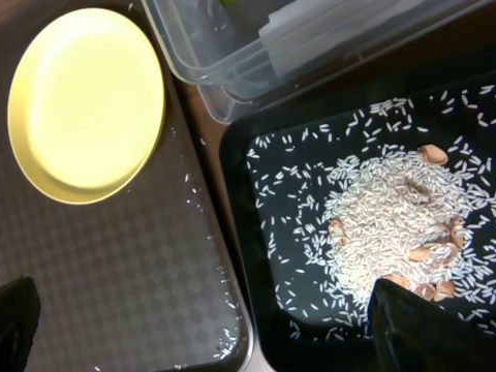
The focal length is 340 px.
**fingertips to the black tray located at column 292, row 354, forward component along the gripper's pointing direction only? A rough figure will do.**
About 0.11m.

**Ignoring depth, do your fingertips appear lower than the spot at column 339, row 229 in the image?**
Yes.

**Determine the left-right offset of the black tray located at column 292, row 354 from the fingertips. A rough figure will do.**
Something like 0.07m right.

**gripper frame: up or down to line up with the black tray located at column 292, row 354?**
It's down in the gripper's frame.

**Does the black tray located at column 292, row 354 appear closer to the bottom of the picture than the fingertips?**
Yes.

